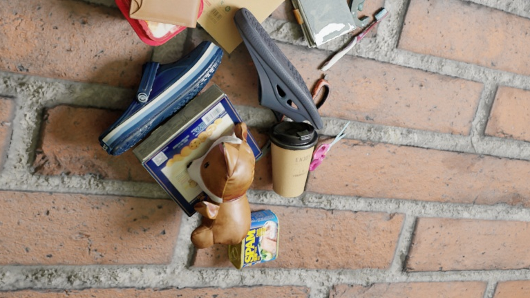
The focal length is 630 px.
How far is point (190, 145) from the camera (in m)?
1.092
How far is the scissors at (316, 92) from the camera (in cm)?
123.0
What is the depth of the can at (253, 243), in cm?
123.0
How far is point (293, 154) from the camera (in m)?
1.149
